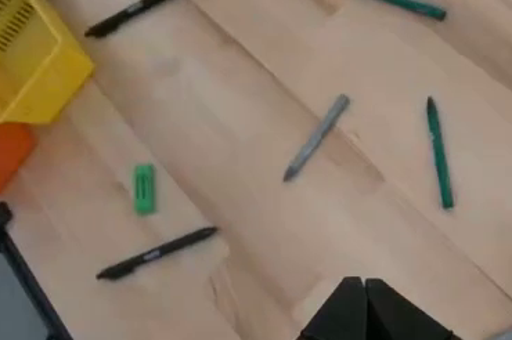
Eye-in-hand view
What is the remaining forward travel for the fingers to reach the green eraser? (Unit: meters)
0.338 metres more.

What's the sideways correction so the jaws line up with the green eraser? (Unit: meters)
About 0.190 metres to the left, I think.

